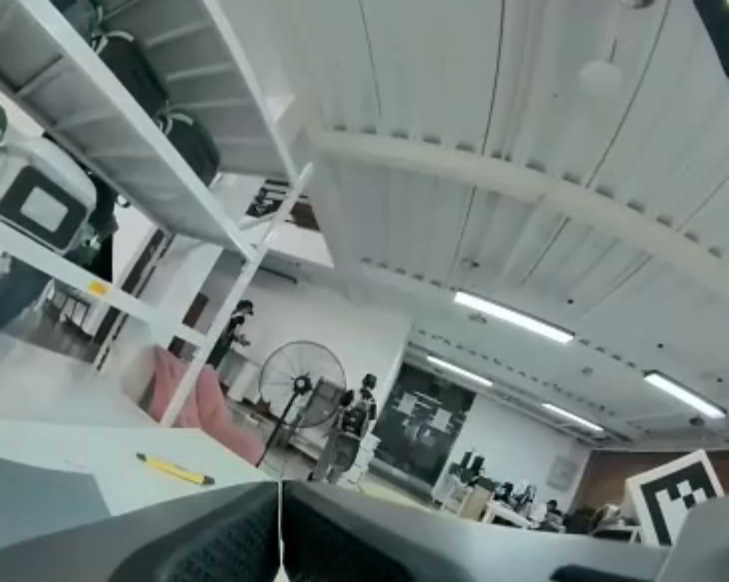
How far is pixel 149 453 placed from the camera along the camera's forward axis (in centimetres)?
46.8

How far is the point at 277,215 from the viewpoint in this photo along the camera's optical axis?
4.609 feet

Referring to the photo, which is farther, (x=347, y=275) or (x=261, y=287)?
(x=261, y=287)

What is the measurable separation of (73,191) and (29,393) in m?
0.662

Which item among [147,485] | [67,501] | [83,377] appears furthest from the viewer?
[83,377]

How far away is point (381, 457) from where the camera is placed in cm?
516.9

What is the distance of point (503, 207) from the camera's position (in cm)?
257.5

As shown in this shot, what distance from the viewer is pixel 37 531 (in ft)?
0.432

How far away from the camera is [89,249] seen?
93.2cm

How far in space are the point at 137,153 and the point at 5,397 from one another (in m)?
0.870

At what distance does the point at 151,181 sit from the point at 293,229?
400.5 cm

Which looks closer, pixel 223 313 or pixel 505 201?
pixel 223 313

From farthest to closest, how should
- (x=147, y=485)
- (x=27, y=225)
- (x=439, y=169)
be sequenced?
(x=439, y=169) > (x=27, y=225) > (x=147, y=485)

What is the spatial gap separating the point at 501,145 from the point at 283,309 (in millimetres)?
4232

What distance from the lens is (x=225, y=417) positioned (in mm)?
1781

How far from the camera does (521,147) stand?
6.571 ft

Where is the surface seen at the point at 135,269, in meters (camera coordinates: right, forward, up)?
(-2.594, 2.861, 0.333)

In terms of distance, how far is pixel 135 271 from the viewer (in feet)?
9.389

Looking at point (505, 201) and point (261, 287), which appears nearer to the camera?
point (505, 201)

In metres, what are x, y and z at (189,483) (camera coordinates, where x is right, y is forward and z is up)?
(-0.333, 0.458, -0.384)

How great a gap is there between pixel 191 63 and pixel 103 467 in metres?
1.348

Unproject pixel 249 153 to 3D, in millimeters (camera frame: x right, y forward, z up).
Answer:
(-523, 1355, 687)

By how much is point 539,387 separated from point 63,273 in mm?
6526
